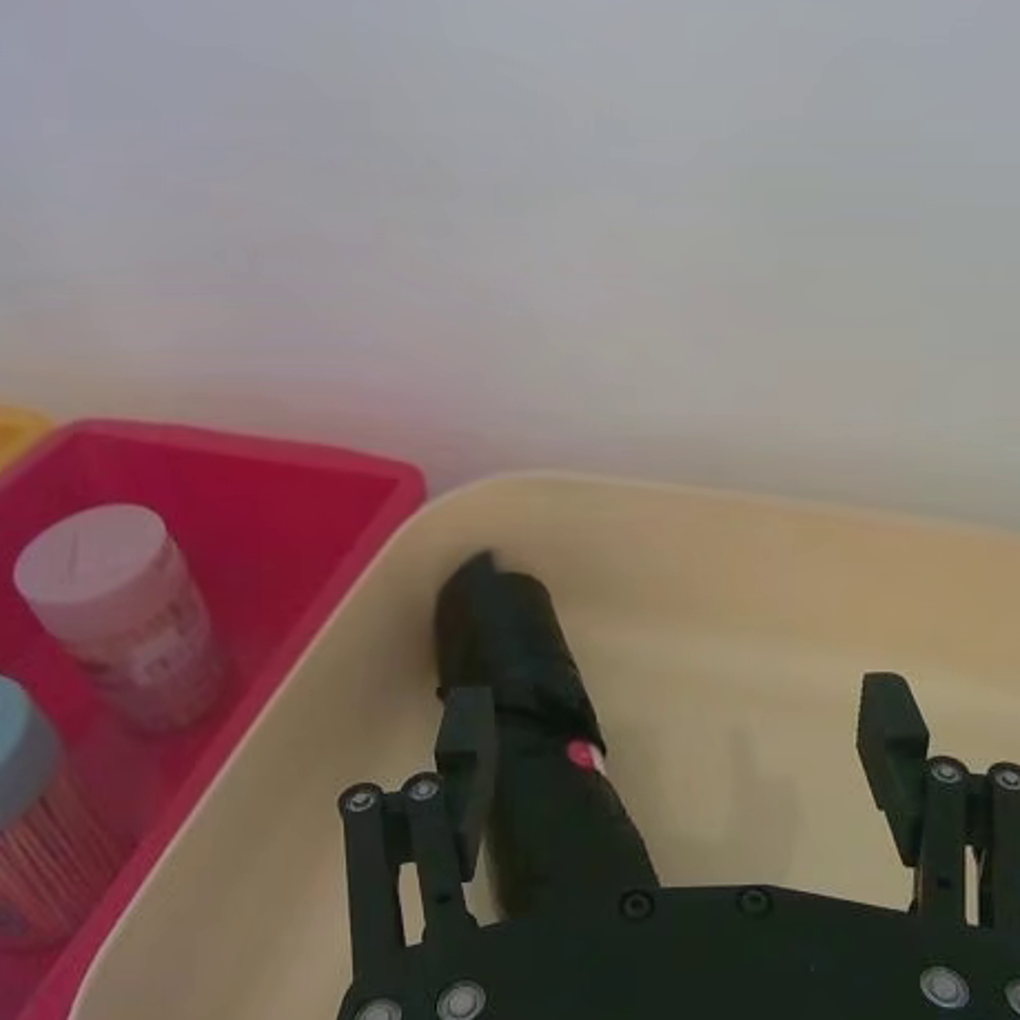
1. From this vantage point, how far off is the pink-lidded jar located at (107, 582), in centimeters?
28.5
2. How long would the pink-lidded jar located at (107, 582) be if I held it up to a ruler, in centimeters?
8.8
